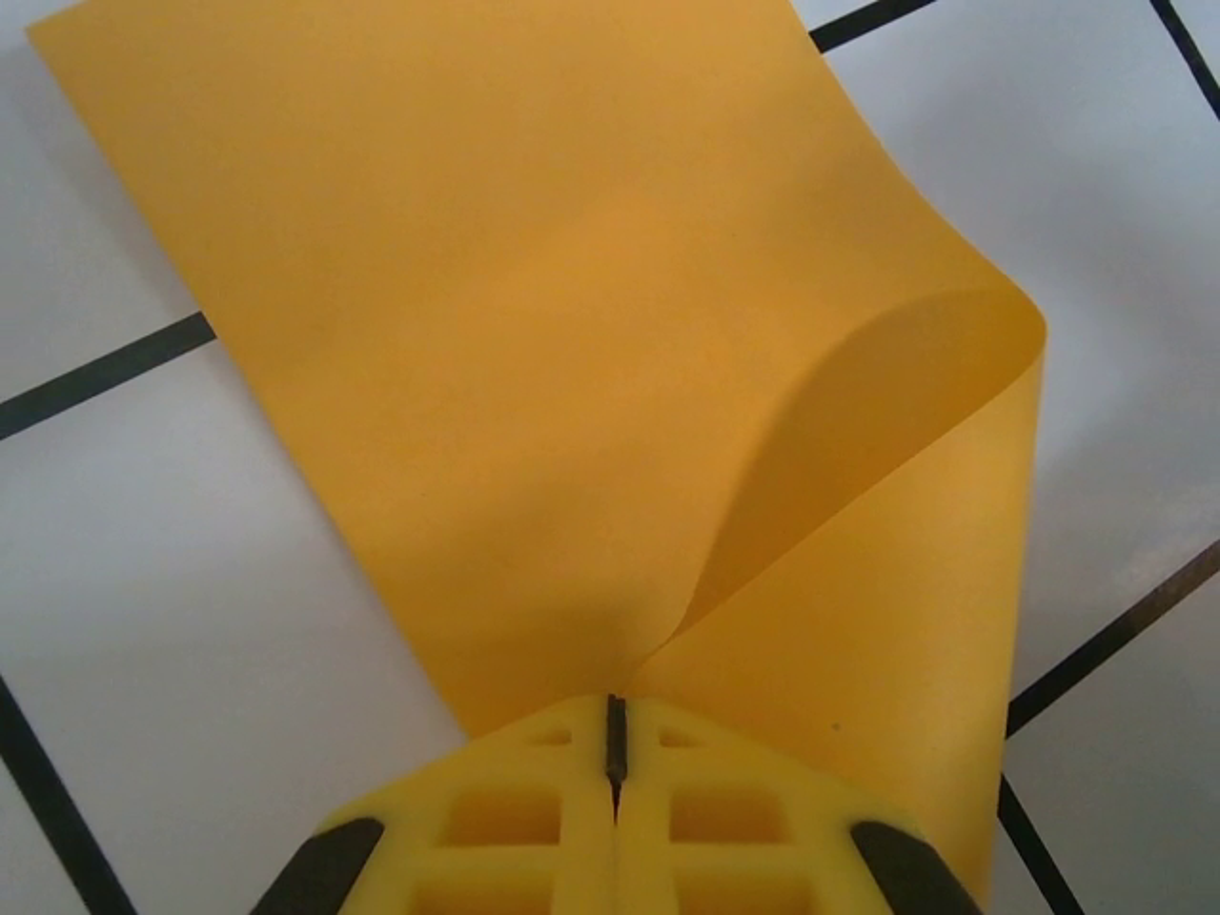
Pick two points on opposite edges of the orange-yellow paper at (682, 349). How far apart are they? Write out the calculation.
Physical size ~ 9.4 cm
Edges: (356, 554), (921, 200)
Size in the image = sqrt((921 - 356)**2 + (554 - 200)**2) = 667 px
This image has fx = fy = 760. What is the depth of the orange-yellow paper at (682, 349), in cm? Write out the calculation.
Depth = focal length * physical size / size in the image = 760 * 9.4 / 667 = 10.7 cm
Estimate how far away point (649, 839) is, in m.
0.061
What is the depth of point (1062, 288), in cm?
11.7
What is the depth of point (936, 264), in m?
0.110
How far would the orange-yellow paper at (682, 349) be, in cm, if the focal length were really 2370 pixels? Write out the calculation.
Depth = focal length * physical size / size in the image = 2370 * 9.4 / 667 = 33.4 cm
